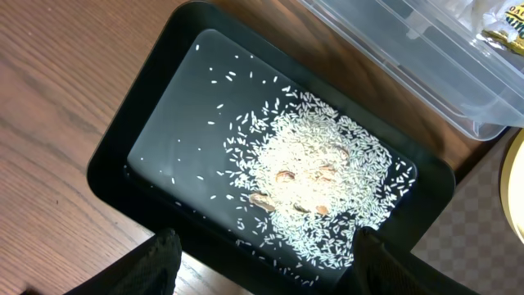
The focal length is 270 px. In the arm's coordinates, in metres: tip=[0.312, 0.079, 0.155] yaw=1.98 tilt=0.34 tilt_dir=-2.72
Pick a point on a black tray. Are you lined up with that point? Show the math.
Black tray: pixel (199, 25)
Where the gripper would land: (264, 163)
Offset right in the image ≈ -0.059 m
Offset up in the image ≈ 0.124 m
Image right, in the arm's axes = (cos(yaw), sin(yaw)) = (cos(1.98), sin(1.98)) = (-0.398, 0.917)
Image up, in the arm's axes = (-sin(yaw), cos(yaw)) = (-0.917, -0.398)
Move = offset right × image right + offset up × image up = -0.059 × (-0.398, 0.917) + 0.124 × (-0.917, -0.398) = (-0.090, -0.103) m
Target = tip + move = (0.312, 0.079) + (-0.090, -0.103) = (0.222, -0.024) m
Distance to move = √((-0.090)² + (-0.103)²) = 0.137 m
Lined up (within 0.02 m)? 0.137 ≥ 0.02, so no
